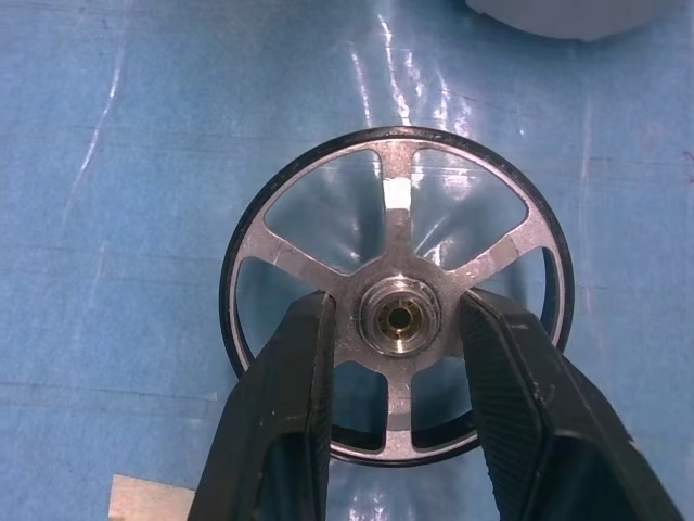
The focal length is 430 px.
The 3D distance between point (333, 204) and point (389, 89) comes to 0.039 meters.
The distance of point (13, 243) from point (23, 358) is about 0.034 meters.
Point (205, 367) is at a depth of 0.123 meters.
